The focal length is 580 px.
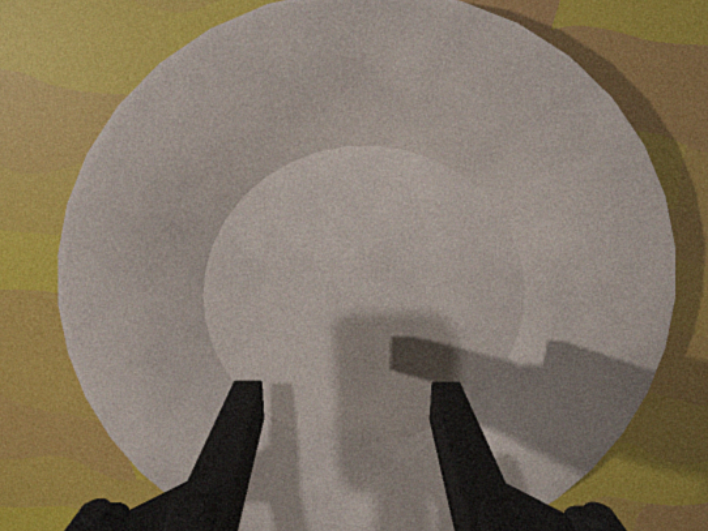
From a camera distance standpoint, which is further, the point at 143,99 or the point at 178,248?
the point at 178,248

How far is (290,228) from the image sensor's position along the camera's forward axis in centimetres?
17.1

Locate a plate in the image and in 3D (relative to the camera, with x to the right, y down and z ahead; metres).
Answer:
(367, 262), at (0.004, -0.001, 0.175)

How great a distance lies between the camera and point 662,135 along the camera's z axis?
167mm

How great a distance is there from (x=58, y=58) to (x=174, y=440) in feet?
0.385

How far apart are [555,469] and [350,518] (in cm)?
6.9

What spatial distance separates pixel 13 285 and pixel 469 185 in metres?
0.143

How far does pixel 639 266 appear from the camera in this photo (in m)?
0.163

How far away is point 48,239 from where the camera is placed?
17.6 cm

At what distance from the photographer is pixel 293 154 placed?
0.163m

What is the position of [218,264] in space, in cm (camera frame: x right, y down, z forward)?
(-4.1, 0.0, 17.4)

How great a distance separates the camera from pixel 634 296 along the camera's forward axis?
0.167 metres

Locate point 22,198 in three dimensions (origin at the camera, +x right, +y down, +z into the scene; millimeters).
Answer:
(-98, -20, 172)

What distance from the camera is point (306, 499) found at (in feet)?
0.632

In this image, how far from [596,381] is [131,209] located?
145 millimetres

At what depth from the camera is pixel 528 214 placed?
167 millimetres
